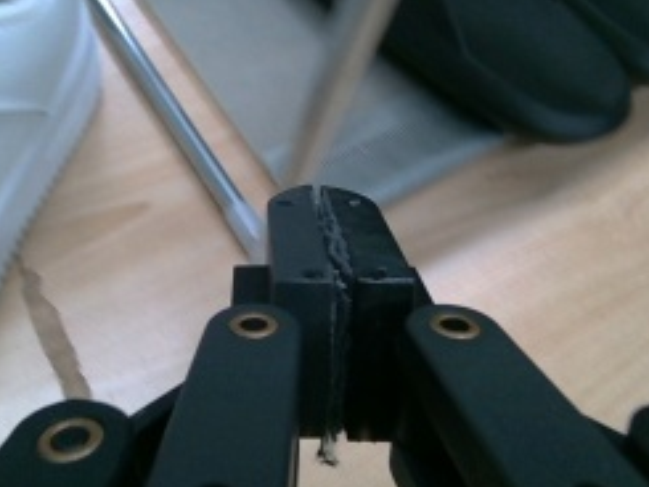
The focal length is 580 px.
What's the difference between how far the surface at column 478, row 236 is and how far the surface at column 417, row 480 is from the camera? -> 18.8 cm.
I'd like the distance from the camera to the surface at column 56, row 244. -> 20.6 cm.
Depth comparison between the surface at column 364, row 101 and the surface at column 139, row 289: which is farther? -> The surface at column 364, row 101.
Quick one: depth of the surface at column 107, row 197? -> 22.1 cm.
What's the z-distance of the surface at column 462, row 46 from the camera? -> 26.3 cm.
